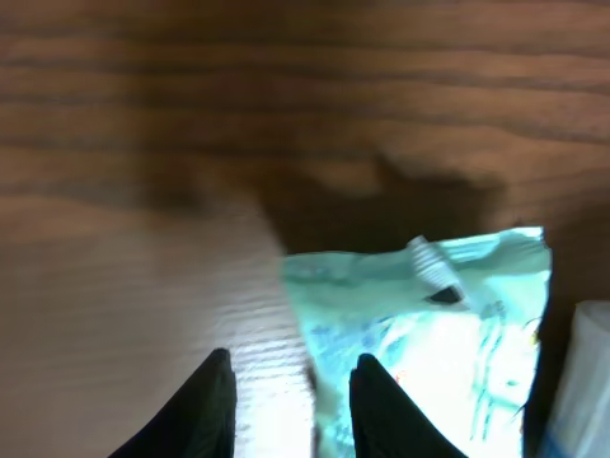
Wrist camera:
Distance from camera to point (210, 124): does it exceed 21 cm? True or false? False.
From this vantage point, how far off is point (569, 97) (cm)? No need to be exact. About 15 cm.
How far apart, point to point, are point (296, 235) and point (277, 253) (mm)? About 9 mm.
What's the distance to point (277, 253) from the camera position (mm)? About 144 mm.
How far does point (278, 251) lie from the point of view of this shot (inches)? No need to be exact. About 6 in.
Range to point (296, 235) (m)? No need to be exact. About 0.14 m.
